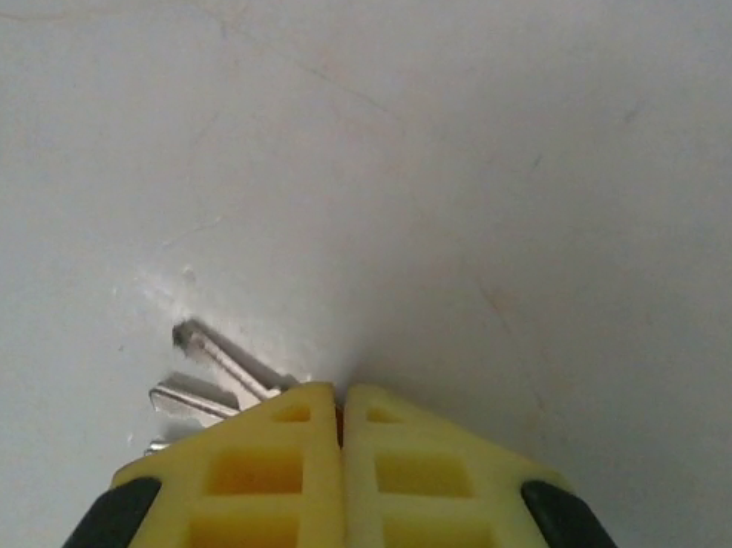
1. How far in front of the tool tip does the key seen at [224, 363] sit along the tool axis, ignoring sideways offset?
About 0.012 metres, forward only.
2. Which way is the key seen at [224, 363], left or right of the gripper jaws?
Hmm, left.
